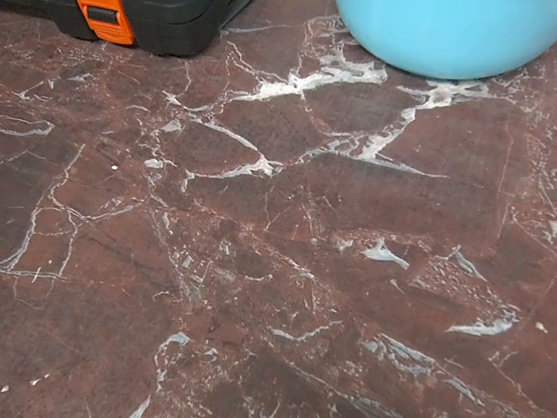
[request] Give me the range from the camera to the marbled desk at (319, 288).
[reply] 24.3 centimeters
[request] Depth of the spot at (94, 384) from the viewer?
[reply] 21.8 centimeters
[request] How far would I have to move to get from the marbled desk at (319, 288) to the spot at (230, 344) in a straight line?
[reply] 5.7 centimeters
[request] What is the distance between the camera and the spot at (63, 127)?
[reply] 31.0 centimeters
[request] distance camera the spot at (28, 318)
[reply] 23.6 centimeters
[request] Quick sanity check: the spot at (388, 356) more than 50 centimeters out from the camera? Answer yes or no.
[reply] No
